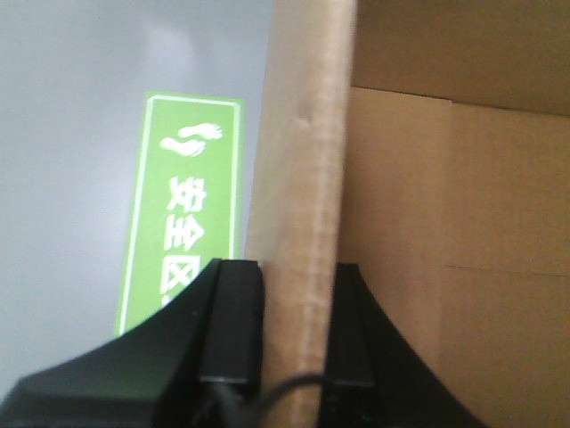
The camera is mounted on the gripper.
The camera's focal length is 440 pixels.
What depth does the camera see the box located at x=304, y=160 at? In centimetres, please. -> 9.2
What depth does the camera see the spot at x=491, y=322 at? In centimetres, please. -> 31.8
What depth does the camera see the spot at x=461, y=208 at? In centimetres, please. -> 33.6
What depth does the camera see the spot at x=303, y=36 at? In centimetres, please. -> 11.2
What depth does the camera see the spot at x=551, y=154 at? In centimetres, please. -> 35.4
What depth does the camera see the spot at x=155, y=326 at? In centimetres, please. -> 8.1
